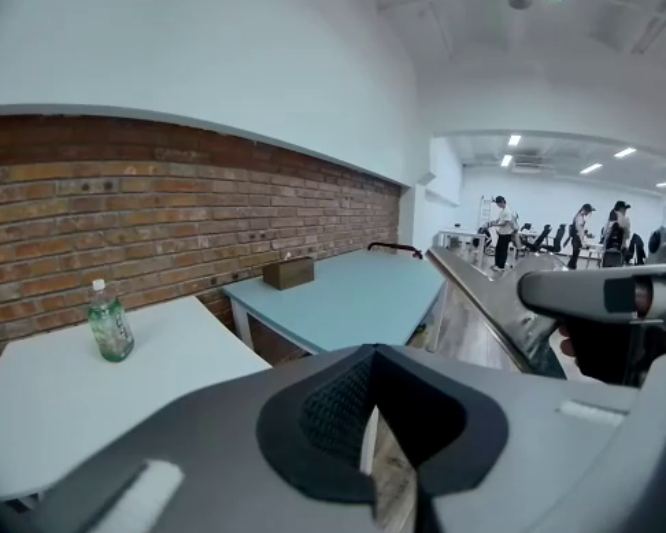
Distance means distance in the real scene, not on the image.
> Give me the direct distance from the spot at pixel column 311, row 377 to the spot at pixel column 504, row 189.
About 260.5 in, straight-line.
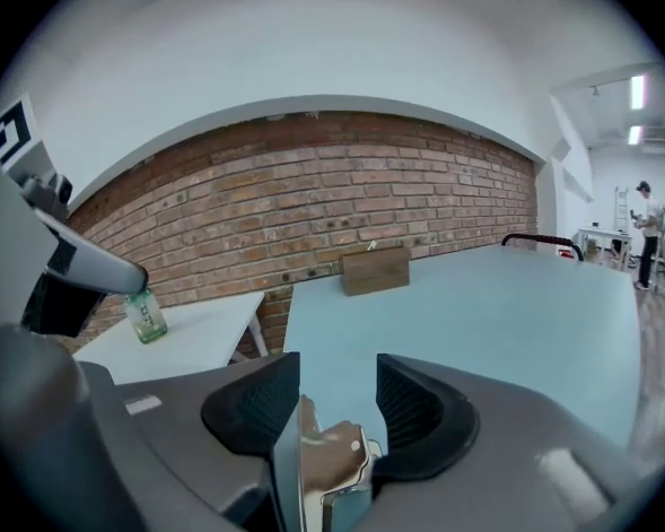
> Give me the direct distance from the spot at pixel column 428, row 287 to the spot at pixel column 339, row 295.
About 10.0 in, straight-line.
